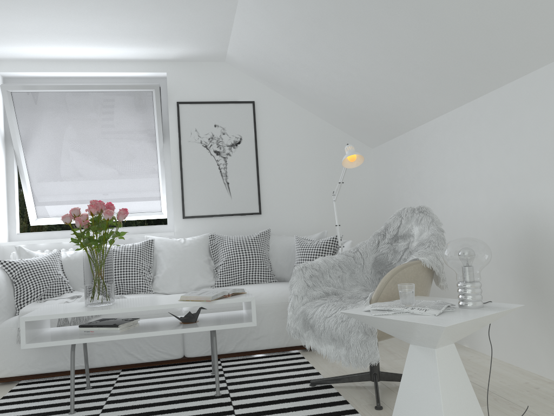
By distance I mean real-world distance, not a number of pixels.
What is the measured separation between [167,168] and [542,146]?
10.2 ft

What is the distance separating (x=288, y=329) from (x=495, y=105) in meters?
1.79

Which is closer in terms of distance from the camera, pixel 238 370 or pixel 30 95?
pixel 238 370

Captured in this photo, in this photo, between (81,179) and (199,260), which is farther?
(81,179)

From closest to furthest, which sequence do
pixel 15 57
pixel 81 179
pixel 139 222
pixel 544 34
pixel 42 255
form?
pixel 544 34 → pixel 42 255 → pixel 15 57 → pixel 81 179 → pixel 139 222

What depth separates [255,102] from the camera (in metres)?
4.54

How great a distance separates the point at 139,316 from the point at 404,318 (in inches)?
80.0

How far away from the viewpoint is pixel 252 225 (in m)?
4.46

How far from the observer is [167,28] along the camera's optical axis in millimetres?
3718

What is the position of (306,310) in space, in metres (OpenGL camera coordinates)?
(0.16, -0.54, -2.54)

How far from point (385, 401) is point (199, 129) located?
294cm

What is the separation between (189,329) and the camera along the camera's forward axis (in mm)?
2584

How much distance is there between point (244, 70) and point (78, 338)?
2.89 metres

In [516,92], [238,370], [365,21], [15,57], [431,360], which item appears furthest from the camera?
[15,57]

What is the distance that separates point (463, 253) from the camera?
1.83m

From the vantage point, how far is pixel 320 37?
10.7 ft

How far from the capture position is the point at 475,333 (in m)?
3.17

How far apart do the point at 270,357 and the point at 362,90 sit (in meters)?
2.09

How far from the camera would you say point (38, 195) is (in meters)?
4.51

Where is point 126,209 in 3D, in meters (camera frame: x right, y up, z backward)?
(-0.89, -0.01, -2.85)

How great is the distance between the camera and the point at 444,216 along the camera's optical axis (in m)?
3.47

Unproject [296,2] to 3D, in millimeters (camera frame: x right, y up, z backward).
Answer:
(124, 1289, -3021)

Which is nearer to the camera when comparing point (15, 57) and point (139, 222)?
point (15, 57)
